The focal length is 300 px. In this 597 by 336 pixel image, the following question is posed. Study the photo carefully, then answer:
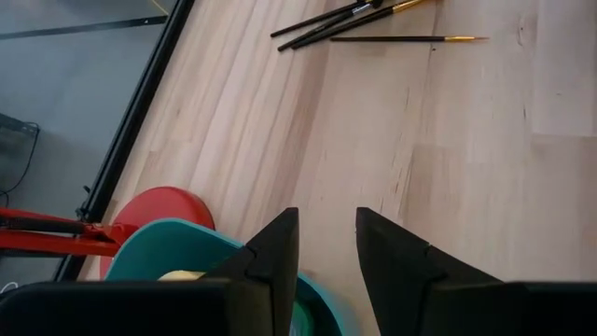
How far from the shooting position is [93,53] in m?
2.255

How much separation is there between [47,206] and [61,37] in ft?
5.161

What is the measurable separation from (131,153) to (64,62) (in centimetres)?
265.9

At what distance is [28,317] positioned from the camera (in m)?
0.036

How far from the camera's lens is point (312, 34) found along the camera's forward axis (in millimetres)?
383

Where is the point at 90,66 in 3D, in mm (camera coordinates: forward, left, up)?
(2200, 1546, 765)

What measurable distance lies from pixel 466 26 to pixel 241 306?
367 millimetres

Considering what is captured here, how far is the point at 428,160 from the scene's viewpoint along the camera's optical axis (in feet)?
0.922

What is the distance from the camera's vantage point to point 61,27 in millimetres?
2590

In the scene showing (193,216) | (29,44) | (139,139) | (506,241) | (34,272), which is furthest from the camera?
(29,44)

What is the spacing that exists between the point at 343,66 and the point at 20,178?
259.4 cm

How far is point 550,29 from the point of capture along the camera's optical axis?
11.07 inches

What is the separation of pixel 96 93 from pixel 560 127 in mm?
2480

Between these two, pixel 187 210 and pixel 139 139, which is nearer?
pixel 187 210

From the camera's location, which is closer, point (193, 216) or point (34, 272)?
point (193, 216)

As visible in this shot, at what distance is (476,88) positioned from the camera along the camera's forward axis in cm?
28.8

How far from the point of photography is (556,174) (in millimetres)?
241

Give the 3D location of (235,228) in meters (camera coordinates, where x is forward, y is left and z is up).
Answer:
(0.331, 0.072, -0.063)

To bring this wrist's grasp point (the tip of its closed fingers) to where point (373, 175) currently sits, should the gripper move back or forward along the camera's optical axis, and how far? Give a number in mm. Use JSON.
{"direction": "forward", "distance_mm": 186}

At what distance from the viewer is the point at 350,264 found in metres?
0.275

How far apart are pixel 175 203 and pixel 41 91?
9.255 ft

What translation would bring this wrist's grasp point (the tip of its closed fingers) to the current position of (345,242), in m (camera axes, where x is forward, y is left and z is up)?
(0.174, -0.032, -0.048)

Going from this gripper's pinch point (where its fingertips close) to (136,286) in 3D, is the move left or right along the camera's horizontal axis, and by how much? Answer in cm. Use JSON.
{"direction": "left", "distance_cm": 3.0}

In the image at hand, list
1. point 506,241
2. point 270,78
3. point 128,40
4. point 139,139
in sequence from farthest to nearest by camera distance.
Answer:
point 128,40 > point 139,139 > point 270,78 > point 506,241

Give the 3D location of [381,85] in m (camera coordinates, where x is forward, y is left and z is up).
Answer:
(0.325, -0.087, 0.092)

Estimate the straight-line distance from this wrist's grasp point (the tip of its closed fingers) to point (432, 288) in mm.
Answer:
56

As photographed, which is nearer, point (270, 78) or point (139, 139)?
point (270, 78)
